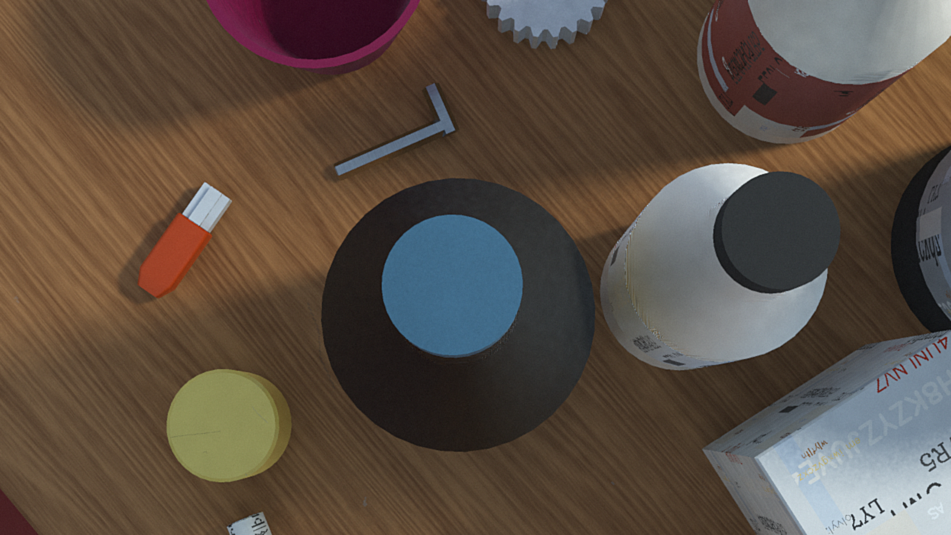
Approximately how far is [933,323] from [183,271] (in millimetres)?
281

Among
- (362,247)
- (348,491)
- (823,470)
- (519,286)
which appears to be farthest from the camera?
(348,491)

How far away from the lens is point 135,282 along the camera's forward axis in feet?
2.238

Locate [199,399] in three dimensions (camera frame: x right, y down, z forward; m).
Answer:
(-0.098, 0.047, 0.634)

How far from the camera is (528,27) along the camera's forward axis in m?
0.669

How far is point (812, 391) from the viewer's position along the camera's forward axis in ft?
2.074

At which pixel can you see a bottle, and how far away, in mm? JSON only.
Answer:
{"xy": [720, 267], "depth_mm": 473}

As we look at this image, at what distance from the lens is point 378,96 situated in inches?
27.08

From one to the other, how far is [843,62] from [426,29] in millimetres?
202

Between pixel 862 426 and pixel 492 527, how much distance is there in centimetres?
17.6

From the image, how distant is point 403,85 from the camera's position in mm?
688

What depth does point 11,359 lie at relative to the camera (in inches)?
26.77

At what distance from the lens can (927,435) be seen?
54.7cm

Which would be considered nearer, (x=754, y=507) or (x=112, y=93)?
(x=754, y=507)

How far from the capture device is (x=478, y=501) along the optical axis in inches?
26.59

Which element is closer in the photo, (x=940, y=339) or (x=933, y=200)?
(x=940, y=339)

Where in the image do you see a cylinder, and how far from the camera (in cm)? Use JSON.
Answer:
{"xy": [228, 425], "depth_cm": 63.3}

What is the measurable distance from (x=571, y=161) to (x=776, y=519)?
6.65 inches

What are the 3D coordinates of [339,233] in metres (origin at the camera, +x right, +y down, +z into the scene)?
(-0.052, -0.013, 0.684)
